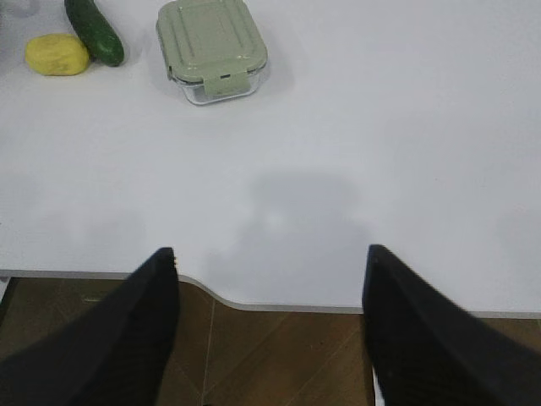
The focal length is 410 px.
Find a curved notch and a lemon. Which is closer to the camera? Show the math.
Curved notch: at (227, 300), depth ≈ 34.2 cm
Lemon: at (57, 53), depth ≈ 47.2 cm
Comparison: 34.2 < 47.2
Closer to the camera: curved notch
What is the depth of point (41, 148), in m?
0.434
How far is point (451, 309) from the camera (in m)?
0.084
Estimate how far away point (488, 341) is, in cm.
7.3
